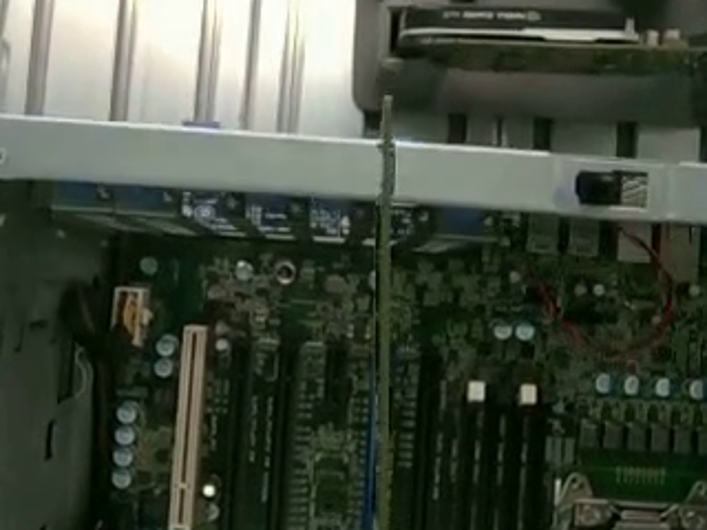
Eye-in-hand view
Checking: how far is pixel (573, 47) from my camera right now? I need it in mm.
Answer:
Depth: 328 millimeters.
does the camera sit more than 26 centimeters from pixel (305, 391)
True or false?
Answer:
true
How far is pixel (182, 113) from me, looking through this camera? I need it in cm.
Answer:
Around 40.1 centimeters.
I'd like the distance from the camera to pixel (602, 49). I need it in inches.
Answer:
Approximately 13.1 inches.
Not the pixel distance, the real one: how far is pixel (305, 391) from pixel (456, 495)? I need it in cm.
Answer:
Estimated: 7.9 centimeters.
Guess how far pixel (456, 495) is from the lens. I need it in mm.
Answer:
Approximately 380 millimeters.
